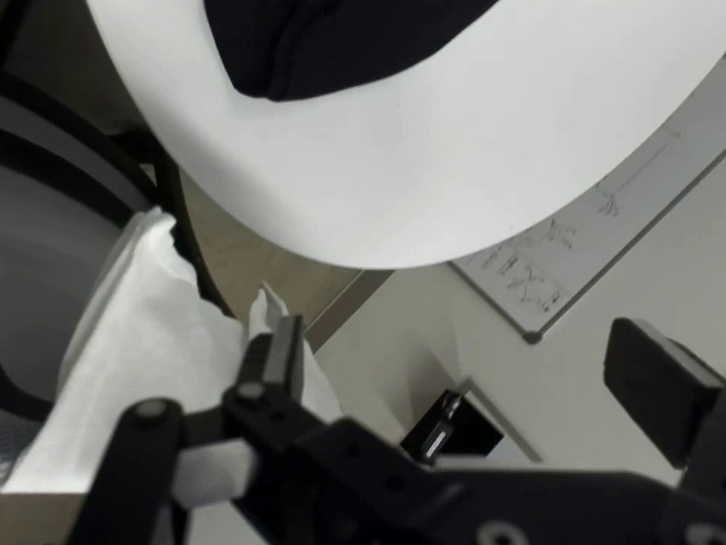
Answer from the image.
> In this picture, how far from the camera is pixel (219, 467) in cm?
11.0
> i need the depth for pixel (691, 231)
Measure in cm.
143.3
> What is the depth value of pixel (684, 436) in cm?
13.0
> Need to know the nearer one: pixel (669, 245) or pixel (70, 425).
pixel (70, 425)
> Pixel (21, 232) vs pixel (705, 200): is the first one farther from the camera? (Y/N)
N.
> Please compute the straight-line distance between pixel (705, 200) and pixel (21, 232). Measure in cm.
151.5
